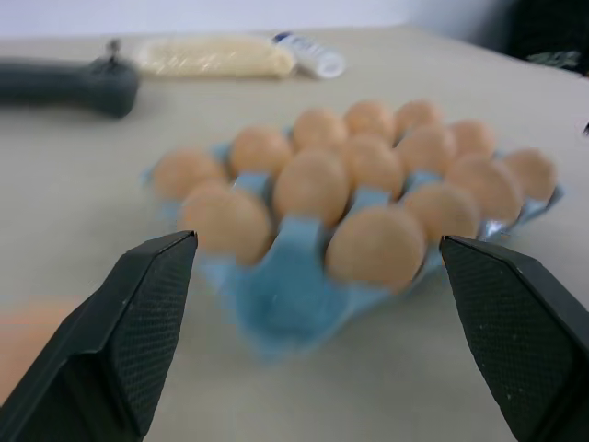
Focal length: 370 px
Q1. What's the minimum gripper opening that fits around the tan egg at column 311, row 188? Answer in m. Return JSON.
A1. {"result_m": 0.037}

